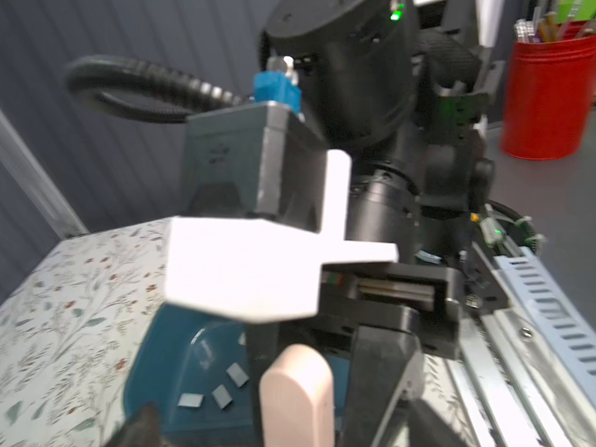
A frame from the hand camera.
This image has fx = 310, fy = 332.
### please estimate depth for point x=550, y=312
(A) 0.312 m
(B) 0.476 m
A

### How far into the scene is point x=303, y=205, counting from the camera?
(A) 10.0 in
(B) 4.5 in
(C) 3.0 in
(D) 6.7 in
C

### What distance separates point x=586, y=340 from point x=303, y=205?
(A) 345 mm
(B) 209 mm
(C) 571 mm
A

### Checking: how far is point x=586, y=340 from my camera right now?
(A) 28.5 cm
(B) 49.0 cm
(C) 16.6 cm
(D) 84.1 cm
A

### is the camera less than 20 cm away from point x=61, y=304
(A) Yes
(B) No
B

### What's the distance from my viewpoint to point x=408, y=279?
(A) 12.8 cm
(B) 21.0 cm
A

